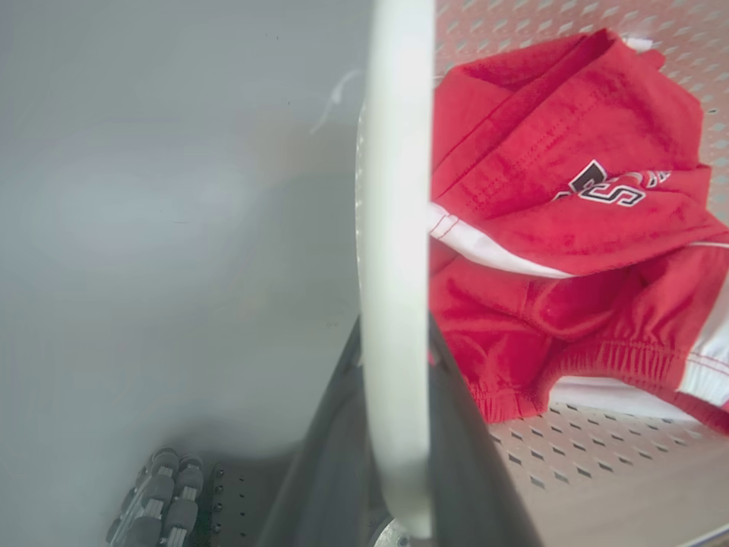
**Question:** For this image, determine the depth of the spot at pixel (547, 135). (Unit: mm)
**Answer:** ~193 mm.

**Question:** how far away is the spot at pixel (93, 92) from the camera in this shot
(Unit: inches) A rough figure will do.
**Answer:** ~14 in.

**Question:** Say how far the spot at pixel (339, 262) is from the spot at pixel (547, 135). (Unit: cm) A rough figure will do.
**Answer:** ~27 cm.

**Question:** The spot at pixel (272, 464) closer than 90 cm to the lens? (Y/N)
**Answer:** Y.

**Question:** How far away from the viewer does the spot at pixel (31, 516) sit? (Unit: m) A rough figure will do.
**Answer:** ~0.38 m.

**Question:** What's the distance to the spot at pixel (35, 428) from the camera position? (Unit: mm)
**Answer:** ~364 mm.

